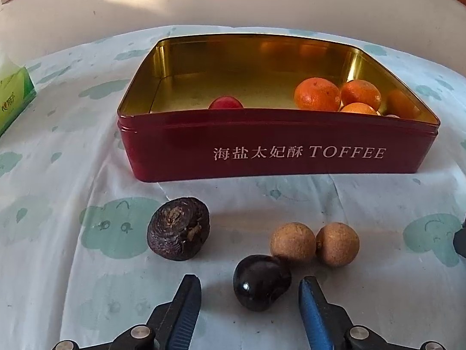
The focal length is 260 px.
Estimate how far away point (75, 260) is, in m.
0.13
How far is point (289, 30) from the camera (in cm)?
42.9
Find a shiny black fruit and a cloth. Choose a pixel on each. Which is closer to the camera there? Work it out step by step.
Shiny black fruit: at (260, 277), depth ≈ 11.2 cm
Cloth: at (27, 240), depth ≈ 13.3 cm
Depths: 11.2 < 13.3
Answer: shiny black fruit
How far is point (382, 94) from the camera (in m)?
0.23
